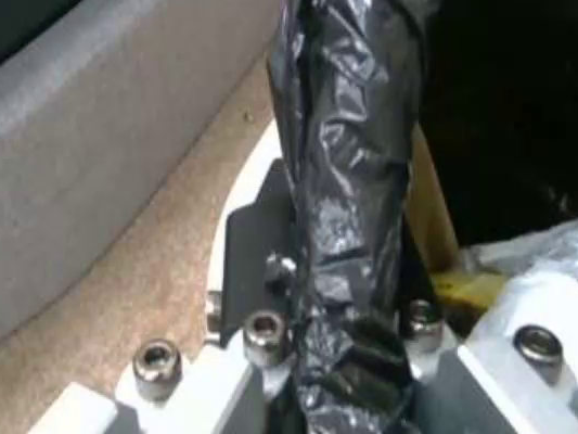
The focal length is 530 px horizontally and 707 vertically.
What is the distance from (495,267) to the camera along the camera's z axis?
0.210m

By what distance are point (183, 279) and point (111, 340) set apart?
0.079 metres

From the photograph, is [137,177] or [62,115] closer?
[62,115]

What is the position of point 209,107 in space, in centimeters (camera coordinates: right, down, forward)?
(-8.9, -9.0, 57.5)

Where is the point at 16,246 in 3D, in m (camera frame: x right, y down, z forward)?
(-0.228, 0.019, 0.418)

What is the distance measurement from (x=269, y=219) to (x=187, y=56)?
1.327ft

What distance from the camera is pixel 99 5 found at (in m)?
0.420

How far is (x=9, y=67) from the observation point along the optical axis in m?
0.382

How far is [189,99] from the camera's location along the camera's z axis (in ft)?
1.749

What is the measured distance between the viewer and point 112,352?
461 millimetres

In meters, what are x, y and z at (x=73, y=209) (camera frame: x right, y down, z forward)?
(-0.192, -0.005, 0.450)

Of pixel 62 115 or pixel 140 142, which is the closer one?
pixel 62 115

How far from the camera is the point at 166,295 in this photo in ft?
1.606

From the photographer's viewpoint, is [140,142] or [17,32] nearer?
[17,32]

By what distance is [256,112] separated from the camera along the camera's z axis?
60.3 centimetres

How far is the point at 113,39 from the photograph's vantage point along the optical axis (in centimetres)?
42.0

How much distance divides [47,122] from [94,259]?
141mm

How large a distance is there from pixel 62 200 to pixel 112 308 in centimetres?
9.4

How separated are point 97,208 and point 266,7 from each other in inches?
10.44

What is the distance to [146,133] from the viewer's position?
49.5 cm

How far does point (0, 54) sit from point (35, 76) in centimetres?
2.9
